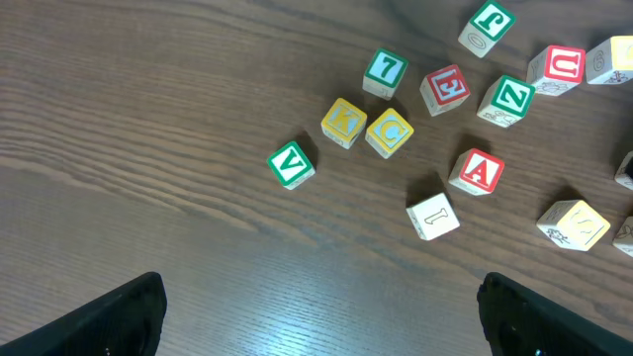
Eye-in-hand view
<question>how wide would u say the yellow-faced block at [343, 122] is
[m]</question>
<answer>About 0.032 m.</answer>
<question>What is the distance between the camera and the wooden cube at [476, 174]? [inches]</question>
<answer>About 10.3 in.</answer>
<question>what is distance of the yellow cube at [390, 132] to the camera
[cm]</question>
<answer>About 27.1 cm.</answer>
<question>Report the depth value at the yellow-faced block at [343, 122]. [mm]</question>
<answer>About 276 mm.</answer>
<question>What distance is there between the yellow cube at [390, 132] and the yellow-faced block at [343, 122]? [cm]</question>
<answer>About 4.0 cm.</answer>
